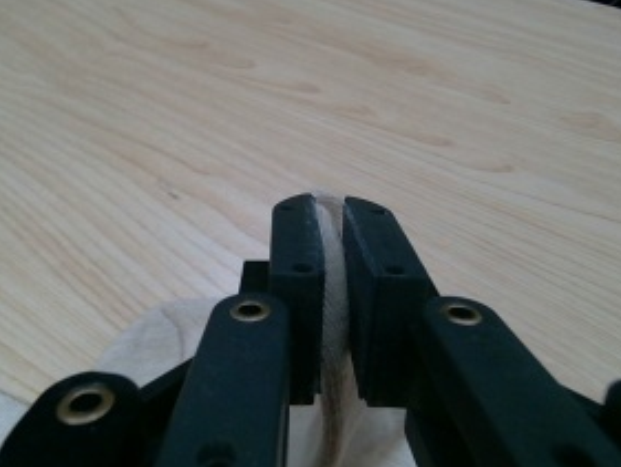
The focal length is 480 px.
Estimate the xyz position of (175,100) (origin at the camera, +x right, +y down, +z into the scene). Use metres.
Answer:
(-0.079, -0.078, 0.275)

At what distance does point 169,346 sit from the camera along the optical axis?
6.75 inches

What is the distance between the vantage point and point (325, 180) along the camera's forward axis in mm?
234

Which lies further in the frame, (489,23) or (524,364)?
(489,23)

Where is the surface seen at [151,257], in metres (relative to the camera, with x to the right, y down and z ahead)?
(-0.067, 0.010, 0.200)

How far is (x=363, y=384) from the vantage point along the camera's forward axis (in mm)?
79

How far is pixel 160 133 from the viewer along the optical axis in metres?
0.254

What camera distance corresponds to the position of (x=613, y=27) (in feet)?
1.162

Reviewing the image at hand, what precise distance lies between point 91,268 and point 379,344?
15.6 cm

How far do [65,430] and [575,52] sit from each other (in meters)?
0.374

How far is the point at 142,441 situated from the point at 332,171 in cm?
19.2

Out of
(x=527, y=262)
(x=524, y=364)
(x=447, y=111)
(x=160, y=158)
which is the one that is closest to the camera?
(x=524, y=364)

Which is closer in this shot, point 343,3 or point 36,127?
point 36,127

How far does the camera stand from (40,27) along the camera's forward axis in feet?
1.083

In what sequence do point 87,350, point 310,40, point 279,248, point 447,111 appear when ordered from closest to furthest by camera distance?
point 279,248
point 87,350
point 447,111
point 310,40

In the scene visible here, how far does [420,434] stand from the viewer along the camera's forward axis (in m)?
0.072

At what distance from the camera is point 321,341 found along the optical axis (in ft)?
0.260

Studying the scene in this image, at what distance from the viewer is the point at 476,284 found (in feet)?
0.647

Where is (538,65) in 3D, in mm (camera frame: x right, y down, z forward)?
(147, -109, 314)

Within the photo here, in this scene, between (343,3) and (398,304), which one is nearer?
(398,304)

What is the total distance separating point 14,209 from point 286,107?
0.491ft

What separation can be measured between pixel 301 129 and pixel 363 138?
3.4cm

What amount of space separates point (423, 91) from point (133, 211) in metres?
0.181
